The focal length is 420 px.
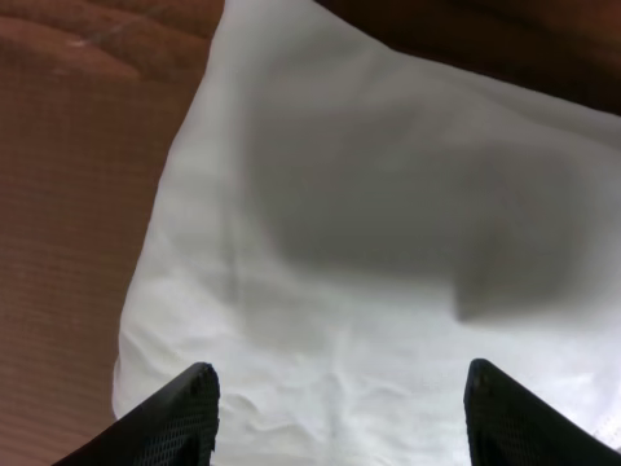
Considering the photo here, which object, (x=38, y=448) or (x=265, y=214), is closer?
(x=265, y=214)

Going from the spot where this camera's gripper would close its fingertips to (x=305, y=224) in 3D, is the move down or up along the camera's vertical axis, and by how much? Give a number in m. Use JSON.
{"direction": "up", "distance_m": 0.037}

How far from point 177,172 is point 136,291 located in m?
0.05

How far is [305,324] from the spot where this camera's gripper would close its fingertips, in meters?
0.06

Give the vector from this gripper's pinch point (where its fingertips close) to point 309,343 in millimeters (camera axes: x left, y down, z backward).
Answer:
(4, 6, -58)

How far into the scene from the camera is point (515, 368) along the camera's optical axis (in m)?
0.14

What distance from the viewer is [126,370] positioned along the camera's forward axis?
0.589 feet

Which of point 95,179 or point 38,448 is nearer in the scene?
point 95,179

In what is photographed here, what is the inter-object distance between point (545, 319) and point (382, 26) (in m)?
0.11

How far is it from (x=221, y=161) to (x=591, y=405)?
15.4 cm

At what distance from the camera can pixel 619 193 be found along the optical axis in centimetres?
13.1

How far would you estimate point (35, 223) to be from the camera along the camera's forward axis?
173mm

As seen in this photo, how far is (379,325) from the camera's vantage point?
0.15 metres

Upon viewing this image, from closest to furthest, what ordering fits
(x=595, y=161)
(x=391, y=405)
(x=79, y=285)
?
(x=595, y=161), (x=391, y=405), (x=79, y=285)

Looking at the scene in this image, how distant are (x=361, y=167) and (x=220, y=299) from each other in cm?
6.9

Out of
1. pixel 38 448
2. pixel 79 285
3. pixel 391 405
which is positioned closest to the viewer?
pixel 391 405

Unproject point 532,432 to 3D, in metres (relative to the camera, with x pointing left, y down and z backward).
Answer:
(-0.034, 0.031, -0.062)

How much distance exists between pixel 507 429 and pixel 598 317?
8.5 cm

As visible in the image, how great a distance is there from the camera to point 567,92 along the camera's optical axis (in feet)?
0.42

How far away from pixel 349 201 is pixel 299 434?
9.5 cm

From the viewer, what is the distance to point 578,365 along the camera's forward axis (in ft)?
0.45

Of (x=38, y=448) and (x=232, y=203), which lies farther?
(x=38, y=448)

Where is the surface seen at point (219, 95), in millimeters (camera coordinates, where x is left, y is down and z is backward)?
(31, -46, -143)

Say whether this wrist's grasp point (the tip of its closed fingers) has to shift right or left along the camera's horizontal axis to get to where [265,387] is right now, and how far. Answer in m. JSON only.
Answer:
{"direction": "left", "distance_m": 0.021}

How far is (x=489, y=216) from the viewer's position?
5.27 inches

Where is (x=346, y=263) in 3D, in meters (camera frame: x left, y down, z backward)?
(-0.012, 0.010, -0.144)

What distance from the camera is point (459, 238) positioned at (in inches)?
5.39
